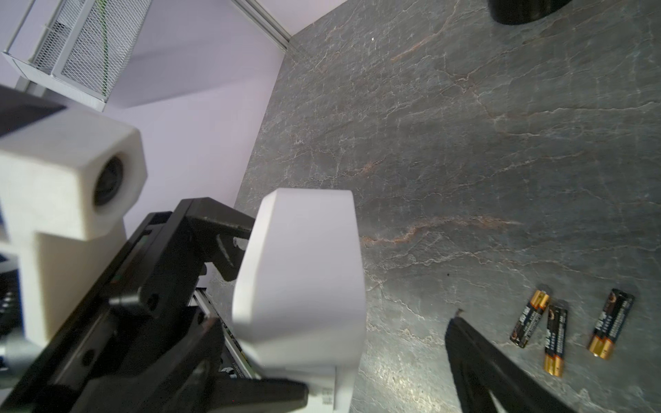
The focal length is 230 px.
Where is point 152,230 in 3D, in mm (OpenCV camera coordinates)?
(-98, 15, 126)

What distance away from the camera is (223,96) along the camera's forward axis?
0.61 meters

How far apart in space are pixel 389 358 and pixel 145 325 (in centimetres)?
22.8

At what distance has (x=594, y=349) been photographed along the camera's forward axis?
0.509 ft

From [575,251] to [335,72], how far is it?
43.5 cm

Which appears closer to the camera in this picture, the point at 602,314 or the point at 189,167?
the point at 602,314

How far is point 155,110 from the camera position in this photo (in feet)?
1.73

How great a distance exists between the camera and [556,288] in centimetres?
17.8

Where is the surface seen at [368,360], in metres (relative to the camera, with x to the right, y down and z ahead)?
(0.041, 0.167, 0.260)

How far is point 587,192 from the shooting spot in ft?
0.59

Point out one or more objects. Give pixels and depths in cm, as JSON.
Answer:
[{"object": "batteries", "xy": [554, 339], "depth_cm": 16.9}, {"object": "table", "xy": [393, 372], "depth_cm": 23.9}]

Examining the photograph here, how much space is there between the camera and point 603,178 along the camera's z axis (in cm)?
17.7

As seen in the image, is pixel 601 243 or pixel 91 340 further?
pixel 601 243

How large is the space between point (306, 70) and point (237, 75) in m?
0.21

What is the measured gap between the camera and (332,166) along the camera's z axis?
0.39 m

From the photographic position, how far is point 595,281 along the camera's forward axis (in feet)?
0.54

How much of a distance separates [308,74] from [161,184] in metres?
0.42
